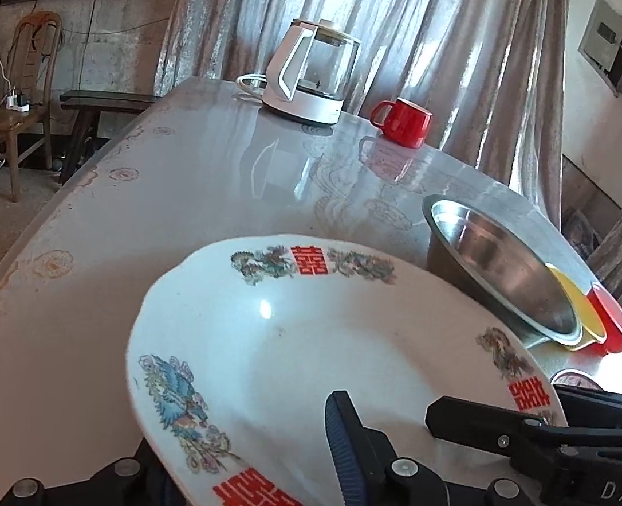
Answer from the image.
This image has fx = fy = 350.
**Question:** How much distance separates the camera from pixel (117, 127), in centimetres? Roughly is fine. Answer in a sentence.
**Answer:** It's roughly 163 centimetres from the lens.

**Question:** Pixel (156, 64) and pixel (453, 312): which of them is farther from the lens? Tell me briefly.
**Answer:** Probably pixel (156, 64).

**Question:** Can you see whether pixel (231, 111) or pixel (339, 397) is farther from the camera? Tell me briefly.
**Answer:** pixel (231, 111)

**Question:** Camera distance of pixel (54, 264), in centimetres? Roughly is fine. Tell me briefly.
**Answer:** Around 16 centimetres.

